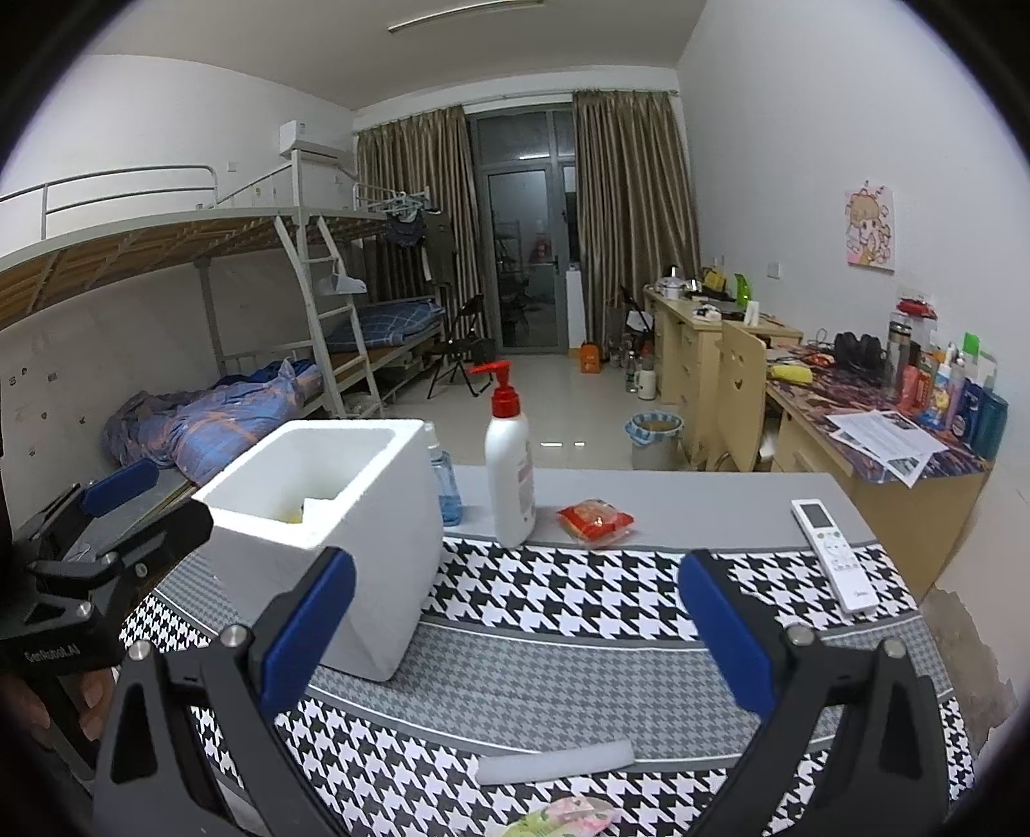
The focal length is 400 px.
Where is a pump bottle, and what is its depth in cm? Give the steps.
Location: (509, 464)
Endpoints: (484, 456), (531, 449)
Span in the image = √((531 - 484)² + (456 - 449)²) = 48 px
Actual span ≈ 4.9 cm
Depth = focal length · actual span / span in the image = 400 · 4.9 / 48 = 40.8 cm
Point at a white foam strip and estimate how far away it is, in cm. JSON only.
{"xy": [556, 761], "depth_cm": 20.2}
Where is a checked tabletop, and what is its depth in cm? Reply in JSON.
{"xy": [579, 599], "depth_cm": 35.3}
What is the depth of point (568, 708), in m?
0.250
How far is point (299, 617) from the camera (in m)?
0.075
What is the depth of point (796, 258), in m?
1.411
